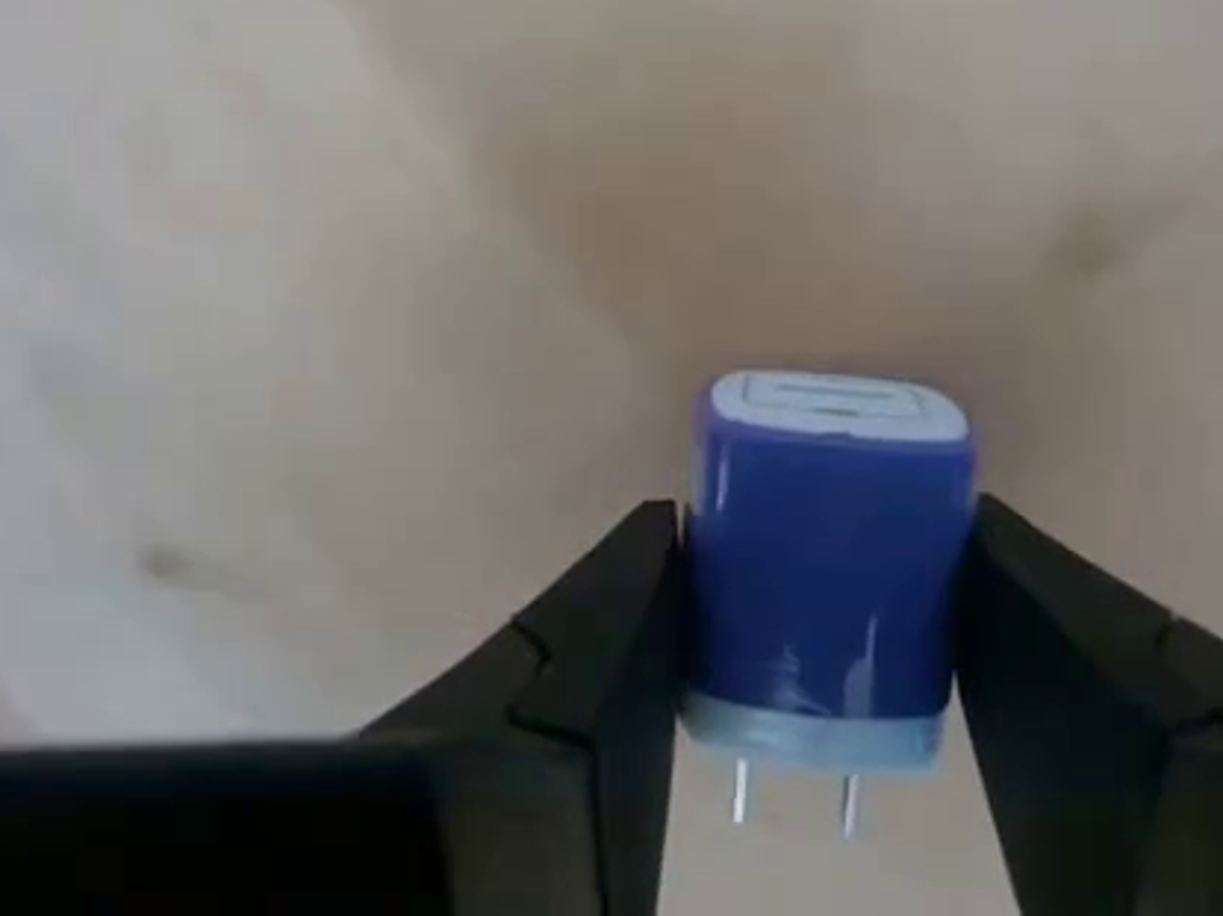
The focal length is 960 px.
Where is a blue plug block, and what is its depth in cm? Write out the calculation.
Position in the image: (823, 549)
Opposite edges: (805, 771), (844, 378)
Size in the image = sqrt((844 - 805)^2 + (771 - 378)^2) = 395 px
Real size: about 4.0 cm
Distance from the camera = focal length * real size / size in the image = 960 * 4.0 / 395 = 9.7 cm
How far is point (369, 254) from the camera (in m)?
0.113
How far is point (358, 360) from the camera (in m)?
0.116
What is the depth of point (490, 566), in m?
0.122
